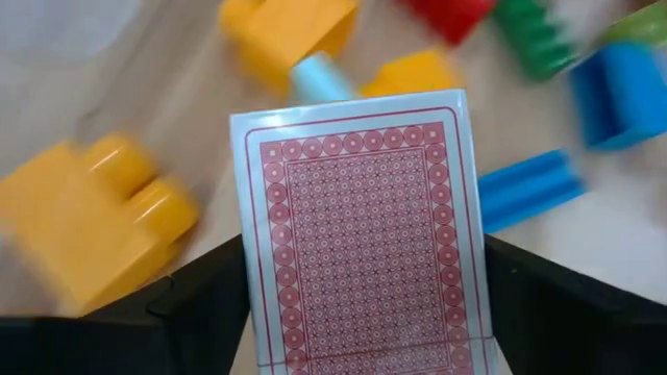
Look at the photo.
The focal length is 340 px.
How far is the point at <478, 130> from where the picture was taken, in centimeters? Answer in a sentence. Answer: The depth is 22.3 cm.
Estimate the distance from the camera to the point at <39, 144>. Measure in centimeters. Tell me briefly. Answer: Roughly 17.4 cm.
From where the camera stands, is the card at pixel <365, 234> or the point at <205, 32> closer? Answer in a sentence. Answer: The card at pixel <365, 234> is the nearer one.
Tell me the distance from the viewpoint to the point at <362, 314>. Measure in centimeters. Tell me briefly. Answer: 8.8 cm.
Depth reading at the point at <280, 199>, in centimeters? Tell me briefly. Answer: Estimated at 8.8 cm.
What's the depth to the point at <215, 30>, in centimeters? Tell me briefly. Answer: 21.0 cm, roughly.
